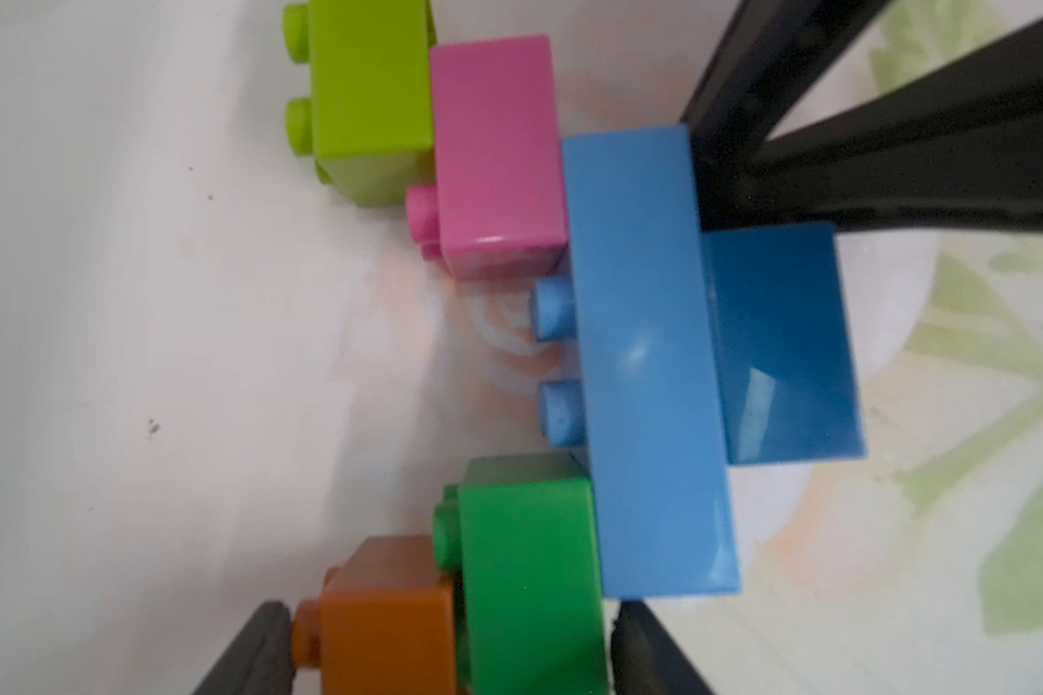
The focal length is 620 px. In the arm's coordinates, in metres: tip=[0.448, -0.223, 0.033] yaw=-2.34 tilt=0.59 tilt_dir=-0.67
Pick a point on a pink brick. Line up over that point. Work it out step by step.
Pink brick: pixel (485, 219)
Going straight down, the gripper lands at: (458, 637)
Offset right in the image ≈ 0.005 m
Offset up in the image ≈ 0.061 m
Image right, in the arm's axes = (cos(yaw), sin(yaw)) = (cos(-2.34), sin(-2.34)) = (-0.696, -0.718)
Image up, in the arm's axes = (-sin(yaw), cos(yaw)) = (0.718, -0.696)
Move = offset right · image right + offset up · image up = 0.005 · (-0.696, -0.718) + 0.061 · (0.718, -0.696) = (0.040, -0.046) m
New position = tip + move = (0.448, -0.223) + (0.040, -0.046) = (0.488, -0.269) m
Distance to move = √(0.040² + (-0.046)²) = 0.061 m
Already lined up (within 0.02 m)? 0.061 ≥ 0.02, so no
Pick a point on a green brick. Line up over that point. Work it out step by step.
Green brick: pixel (515, 518)
Going straight down, the gripper lands at: (458, 637)
Offset right in the image ≈ 0.009 m
Offset up in the image ≈ 0.018 m
Image right, in the arm's axes = (cos(yaw), sin(yaw)) = (cos(-2.34), sin(-2.34)) = (-0.696, -0.718)
Image up, in the arm's axes = (-sin(yaw), cos(yaw)) = (0.718, -0.696)
Move = offset right · image right + offset up · image up = 0.009 · (-0.696, -0.718) + 0.018 · (0.718, -0.696) = (0.007, -0.019) m
New position = tip + move = (0.448, -0.223) + (0.007, -0.019) = (0.455, -0.242) m
Distance to move = √(0.007² + (-0.019)²) = 0.02025 m
Already lined up (within 0.02 m)? 0.02025 ≥ 0.02, so no
